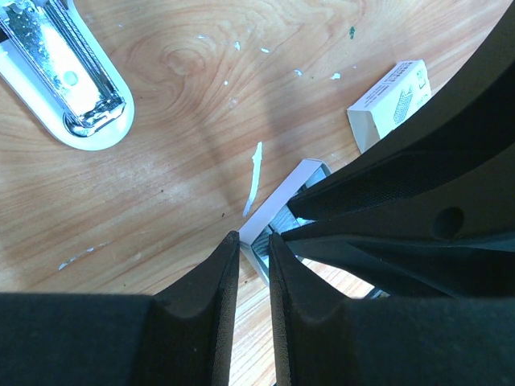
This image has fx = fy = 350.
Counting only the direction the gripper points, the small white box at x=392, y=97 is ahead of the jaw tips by 7.6 centimeters.
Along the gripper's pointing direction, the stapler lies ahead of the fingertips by 0.5 centimeters.
